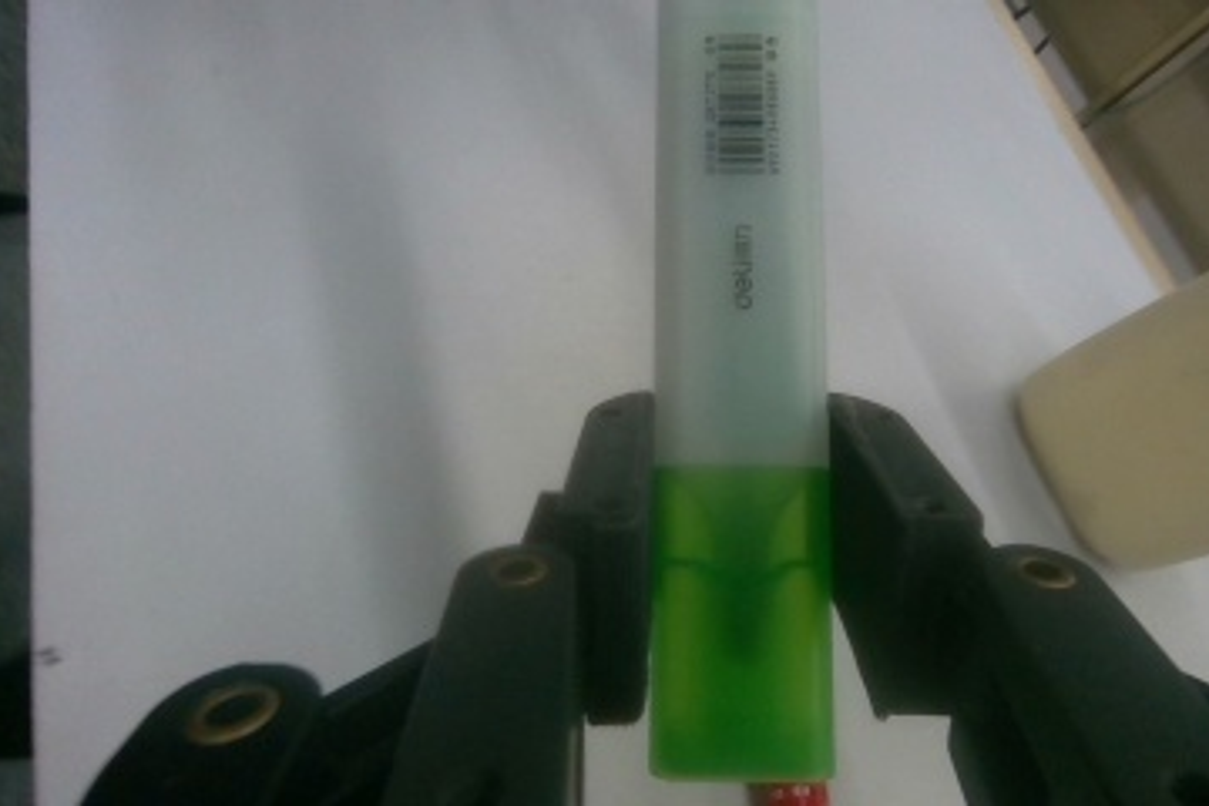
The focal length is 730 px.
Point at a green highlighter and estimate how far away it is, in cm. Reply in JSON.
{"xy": [740, 676], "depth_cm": 7.7}
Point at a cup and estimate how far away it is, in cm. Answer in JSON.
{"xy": [1207, 414], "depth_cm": 22.8}
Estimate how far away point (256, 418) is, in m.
0.151
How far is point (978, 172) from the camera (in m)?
0.372
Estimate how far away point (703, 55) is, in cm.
8.9
